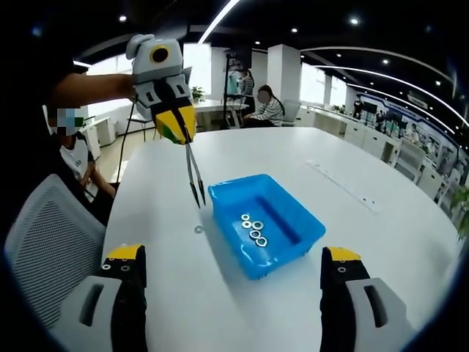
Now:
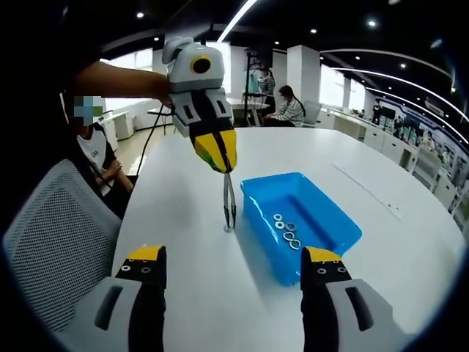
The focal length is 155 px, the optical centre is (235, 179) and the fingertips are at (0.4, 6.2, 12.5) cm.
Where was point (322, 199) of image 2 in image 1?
[287, 199]
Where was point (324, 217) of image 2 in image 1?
[289, 215]
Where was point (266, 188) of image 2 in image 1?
[234, 190]
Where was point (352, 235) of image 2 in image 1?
[317, 232]
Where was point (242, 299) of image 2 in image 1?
[213, 294]
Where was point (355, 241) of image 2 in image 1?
[319, 237]
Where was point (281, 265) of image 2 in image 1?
[248, 262]
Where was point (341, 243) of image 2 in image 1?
[306, 240]
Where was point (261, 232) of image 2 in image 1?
[229, 231]
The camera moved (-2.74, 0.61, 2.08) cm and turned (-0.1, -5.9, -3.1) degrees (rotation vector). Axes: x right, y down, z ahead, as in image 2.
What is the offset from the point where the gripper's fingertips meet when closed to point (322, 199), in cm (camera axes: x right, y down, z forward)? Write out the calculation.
In image 1: (287, 199)
Lens distortion: too large to triangulate
Depth ≈ 21.9 cm
Right of the camera ≈ 13.9 cm
Down from the camera ≈ 3.3 cm
Offset = (right, down, depth) - fingertips = (13.9, 3.3, 21.9) - (0.4, 6.2, 12.5) = (13.5, -2.9, 9.4) cm
Between the fingers? no
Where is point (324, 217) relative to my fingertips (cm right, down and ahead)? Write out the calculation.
In image 1: (289, 215)
Lens distortion: too large to triangulate
Depth ≈ 21.4 cm
Right of the camera ≈ 14.2 cm
Down from the camera ≈ 6.1 cm
Offset = (right, down, depth) - fingertips = (14.2, 6.1, 21.4) - (0.4, 6.2, 12.5) = (13.8, -0.1, 8.9) cm
Between the fingers? no
